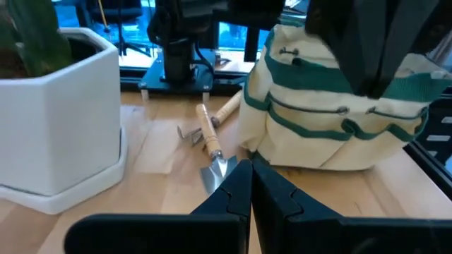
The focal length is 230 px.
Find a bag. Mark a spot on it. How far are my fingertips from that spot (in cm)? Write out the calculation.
Where the fingertips would meet: at (249, 169), depth ≈ 11.0 cm
Bag: at (313, 126), depth ≈ 20.9 cm
Forward = object depth - fingertip depth = 20.9 - 11.0 = 9.9 cm
Right of the fingertips ≈ 6.8 cm
Down from the fingertips ≈ -2.2 cm
Total distance = √(forward² + right² + down²) = √(9.9² + 6.8² + (-2.2)²) = 12.2 cm
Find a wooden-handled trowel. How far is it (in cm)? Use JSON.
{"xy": [214, 173], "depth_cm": 26.7}
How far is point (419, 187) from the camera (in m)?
0.278
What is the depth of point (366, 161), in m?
0.252
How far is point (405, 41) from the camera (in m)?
0.084
